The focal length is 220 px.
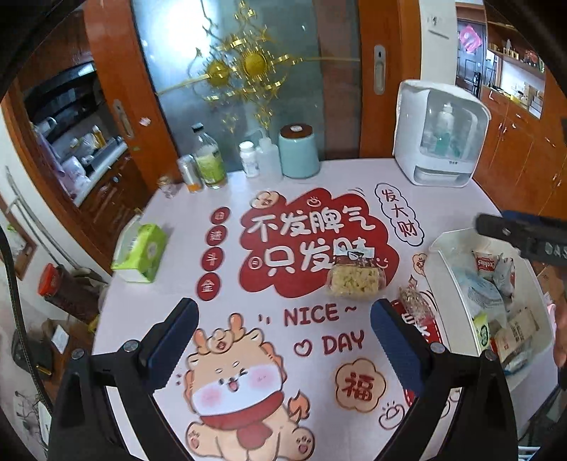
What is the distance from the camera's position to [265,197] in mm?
554

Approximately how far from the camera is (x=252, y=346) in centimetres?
32.1

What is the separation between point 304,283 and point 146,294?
0.343m

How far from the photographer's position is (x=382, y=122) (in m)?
0.550

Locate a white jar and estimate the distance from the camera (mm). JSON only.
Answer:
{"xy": [248, 157], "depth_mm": 563}

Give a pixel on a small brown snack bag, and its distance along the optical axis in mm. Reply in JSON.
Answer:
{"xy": [411, 303], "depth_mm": 302}

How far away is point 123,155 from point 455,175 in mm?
1905

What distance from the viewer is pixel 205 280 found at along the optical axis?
413 mm

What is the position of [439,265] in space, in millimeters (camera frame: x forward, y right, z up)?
(294, 265, -43)

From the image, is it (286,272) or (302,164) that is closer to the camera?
(286,272)

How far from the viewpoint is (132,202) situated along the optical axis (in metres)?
1.352

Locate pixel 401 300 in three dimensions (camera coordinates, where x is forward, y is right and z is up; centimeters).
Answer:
(31.8, 20.1, -10.1)

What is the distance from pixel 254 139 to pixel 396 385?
0.692 metres

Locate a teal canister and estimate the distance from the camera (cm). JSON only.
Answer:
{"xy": [297, 150], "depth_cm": 52.0}

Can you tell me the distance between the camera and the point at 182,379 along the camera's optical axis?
0.942 ft

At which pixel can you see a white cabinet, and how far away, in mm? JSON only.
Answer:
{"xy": [441, 133], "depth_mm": 406}

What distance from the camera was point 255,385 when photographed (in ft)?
0.915

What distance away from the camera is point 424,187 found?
514mm

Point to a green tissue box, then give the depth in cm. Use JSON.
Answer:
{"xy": [139, 252], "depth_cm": 39.7}

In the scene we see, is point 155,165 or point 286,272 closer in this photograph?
point 286,272

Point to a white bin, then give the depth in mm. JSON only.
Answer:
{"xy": [443, 259], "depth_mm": 280}

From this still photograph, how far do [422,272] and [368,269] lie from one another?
126mm

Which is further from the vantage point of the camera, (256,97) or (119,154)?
(119,154)
